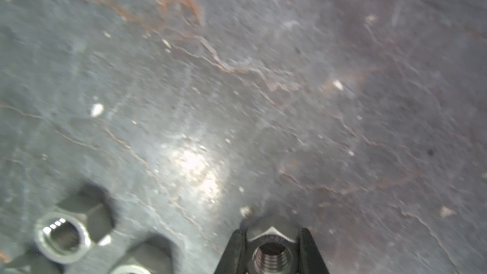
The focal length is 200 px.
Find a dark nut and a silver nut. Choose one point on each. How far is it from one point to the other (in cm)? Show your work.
Dark nut: at (69, 230), depth ≈ 9.6 cm
Silver nut: at (140, 263), depth ≈ 9.0 cm
Gap in the image plane ≈ 3.9 cm
Depth gap = 9.6 - 9.0 = 0.6 cm
Straight-line distance = √(gap in the image plane² + depth gap²) = √(3.9² + 0.6²) = 3.9 cm
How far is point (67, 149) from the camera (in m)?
0.094
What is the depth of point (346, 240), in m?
0.099
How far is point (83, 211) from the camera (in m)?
0.088
